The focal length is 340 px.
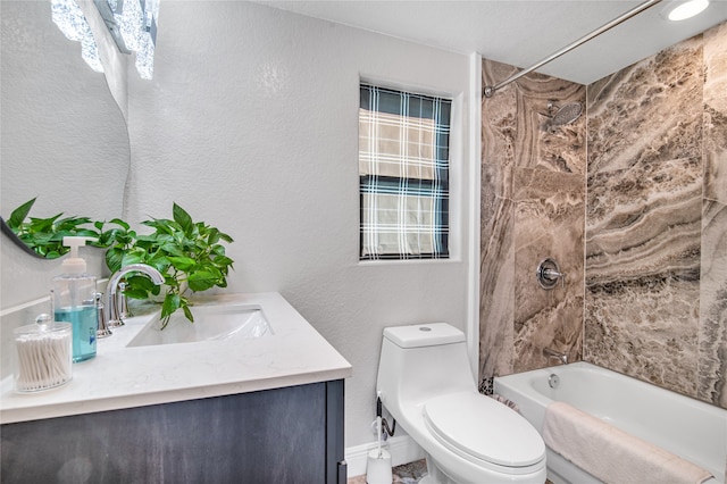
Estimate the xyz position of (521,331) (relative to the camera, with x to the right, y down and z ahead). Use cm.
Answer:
(100, 56, 216)

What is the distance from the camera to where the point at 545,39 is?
1861mm

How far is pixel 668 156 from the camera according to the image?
6.32 feet

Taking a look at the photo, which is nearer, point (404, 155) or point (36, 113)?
point (36, 113)

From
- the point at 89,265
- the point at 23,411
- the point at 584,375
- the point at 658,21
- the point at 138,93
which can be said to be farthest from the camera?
the point at 584,375

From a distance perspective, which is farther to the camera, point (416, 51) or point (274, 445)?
point (416, 51)

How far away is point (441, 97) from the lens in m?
2.04

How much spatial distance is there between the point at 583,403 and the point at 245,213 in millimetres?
2327

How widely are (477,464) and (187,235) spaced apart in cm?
129

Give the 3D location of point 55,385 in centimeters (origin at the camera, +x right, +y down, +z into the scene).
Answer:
(-54, 25, 60)

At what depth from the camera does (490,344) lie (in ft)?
6.79

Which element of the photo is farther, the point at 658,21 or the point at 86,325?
the point at 658,21

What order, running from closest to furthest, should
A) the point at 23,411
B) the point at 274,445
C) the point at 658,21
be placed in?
the point at 23,411 → the point at 274,445 → the point at 658,21

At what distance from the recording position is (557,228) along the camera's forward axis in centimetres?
228

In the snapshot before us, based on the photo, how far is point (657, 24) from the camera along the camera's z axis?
67.6 inches

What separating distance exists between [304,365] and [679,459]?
57.9 inches

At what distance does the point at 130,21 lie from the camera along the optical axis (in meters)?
1.16

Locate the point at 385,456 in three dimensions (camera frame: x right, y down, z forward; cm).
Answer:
(11, 104, 167)

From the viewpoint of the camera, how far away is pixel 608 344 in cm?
222

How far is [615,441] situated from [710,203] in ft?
4.27

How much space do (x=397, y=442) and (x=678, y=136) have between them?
2259 millimetres

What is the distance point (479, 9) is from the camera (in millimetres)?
1604

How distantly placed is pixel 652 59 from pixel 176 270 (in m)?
2.73
